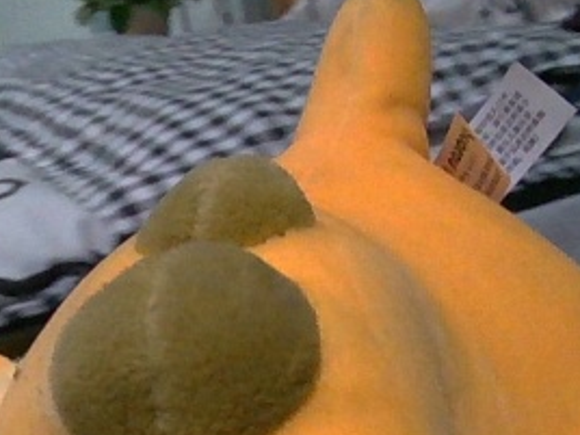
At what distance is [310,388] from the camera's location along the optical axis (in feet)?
0.234

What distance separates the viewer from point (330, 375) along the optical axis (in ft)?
0.242

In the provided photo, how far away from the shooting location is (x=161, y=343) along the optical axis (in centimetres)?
6.6

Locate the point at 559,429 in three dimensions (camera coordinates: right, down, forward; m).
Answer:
(0.041, 0.033, 0.136)

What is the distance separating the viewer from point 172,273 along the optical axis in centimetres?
7.0

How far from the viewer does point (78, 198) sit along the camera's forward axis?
525 mm

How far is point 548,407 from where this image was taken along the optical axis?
137 millimetres

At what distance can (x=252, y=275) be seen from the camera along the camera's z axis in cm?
7.2

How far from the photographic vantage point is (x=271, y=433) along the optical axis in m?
0.069

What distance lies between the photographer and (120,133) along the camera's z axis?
2.068 ft
